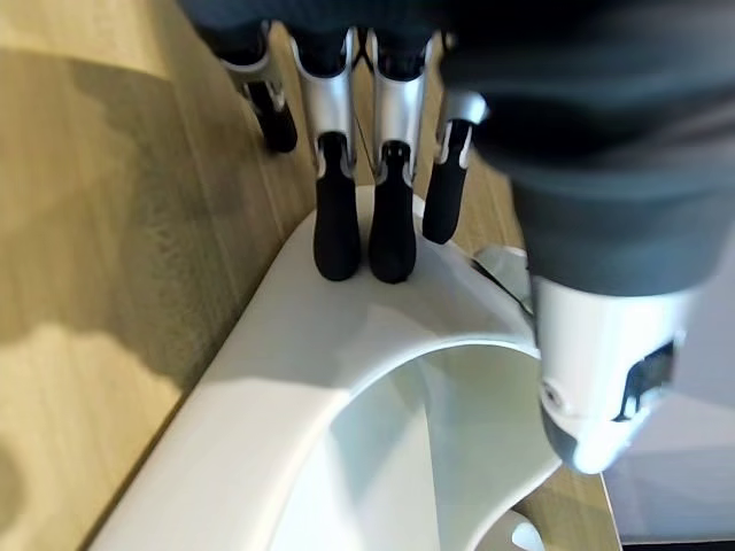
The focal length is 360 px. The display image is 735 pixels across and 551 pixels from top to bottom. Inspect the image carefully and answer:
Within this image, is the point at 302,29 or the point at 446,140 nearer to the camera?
the point at 302,29

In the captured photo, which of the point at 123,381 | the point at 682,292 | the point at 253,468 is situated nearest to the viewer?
the point at 682,292

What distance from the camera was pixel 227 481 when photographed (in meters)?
0.101

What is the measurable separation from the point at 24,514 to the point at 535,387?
0.196 meters

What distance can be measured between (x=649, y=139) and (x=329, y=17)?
0.058 meters

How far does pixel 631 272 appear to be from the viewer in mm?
60

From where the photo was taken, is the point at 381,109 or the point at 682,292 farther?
the point at 381,109

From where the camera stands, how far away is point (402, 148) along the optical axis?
12.8 cm

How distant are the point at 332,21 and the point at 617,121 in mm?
53

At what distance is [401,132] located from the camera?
126mm

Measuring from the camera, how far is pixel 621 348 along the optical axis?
0.070m

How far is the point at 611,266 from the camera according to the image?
0.200 feet

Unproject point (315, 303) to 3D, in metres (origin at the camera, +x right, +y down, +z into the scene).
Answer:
(-0.021, 0.003, 0.129)

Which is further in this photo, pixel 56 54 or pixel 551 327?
pixel 56 54

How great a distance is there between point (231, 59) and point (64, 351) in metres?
0.102

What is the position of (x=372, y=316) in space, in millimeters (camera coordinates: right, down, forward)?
(0, 7, 121)

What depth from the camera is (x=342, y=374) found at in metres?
0.107

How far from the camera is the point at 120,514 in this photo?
0.369 ft

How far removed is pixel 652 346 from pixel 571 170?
41 millimetres

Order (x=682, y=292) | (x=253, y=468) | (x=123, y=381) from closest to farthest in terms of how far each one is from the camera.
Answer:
(x=682, y=292), (x=253, y=468), (x=123, y=381)

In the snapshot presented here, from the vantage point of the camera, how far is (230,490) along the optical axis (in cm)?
9.9

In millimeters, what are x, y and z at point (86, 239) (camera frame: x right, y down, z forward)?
(-95, -19, 120)
